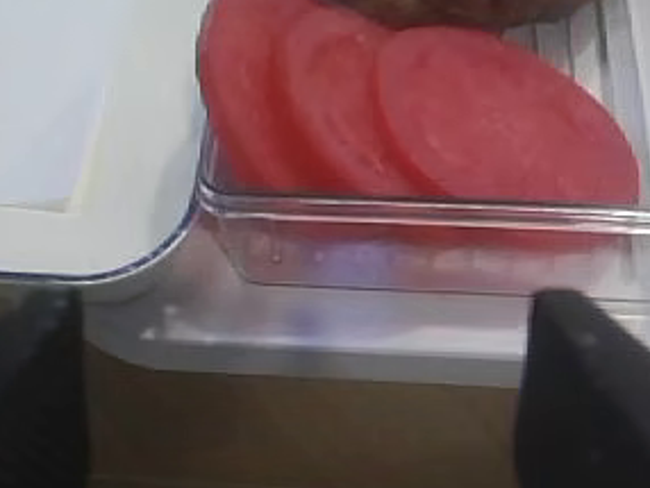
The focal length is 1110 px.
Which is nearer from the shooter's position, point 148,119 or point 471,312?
point 471,312

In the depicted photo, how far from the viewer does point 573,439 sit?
105mm

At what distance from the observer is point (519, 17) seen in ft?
1.11

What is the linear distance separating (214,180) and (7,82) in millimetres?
115

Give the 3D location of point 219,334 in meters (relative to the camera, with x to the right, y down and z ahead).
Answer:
(-0.029, 0.025, 0.307)

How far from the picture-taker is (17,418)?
0.10m

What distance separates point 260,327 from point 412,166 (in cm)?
6.4

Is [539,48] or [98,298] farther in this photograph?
[539,48]

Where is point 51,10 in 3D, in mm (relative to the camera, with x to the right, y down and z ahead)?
(-94, -81, 376)

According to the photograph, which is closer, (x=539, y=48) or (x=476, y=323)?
(x=476, y=323)

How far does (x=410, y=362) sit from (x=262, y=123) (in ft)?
0.26

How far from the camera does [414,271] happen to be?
0.984 ft

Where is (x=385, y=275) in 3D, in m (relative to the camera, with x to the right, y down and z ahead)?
(0.016, 0.009, 0.303)

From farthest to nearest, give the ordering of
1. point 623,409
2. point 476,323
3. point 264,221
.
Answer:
point 476,323, point 264,221, point 623,409

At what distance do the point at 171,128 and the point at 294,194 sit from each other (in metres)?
0.09

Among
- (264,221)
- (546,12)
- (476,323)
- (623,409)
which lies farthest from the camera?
(546,12)

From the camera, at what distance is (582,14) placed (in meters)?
0.36

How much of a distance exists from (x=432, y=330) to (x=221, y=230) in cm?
6.5

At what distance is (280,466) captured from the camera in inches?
45.16

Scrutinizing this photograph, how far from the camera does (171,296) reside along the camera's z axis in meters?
0.31

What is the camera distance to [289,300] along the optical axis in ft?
1.02

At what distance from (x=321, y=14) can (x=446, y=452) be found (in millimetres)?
889

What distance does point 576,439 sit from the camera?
104mm
